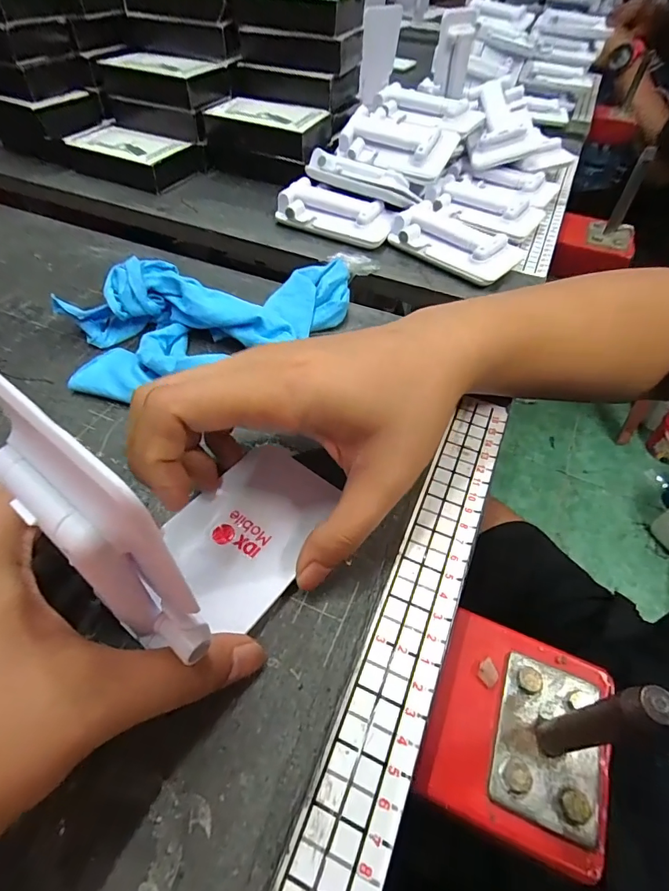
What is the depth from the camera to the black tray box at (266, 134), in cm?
46.1
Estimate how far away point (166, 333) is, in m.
0.290
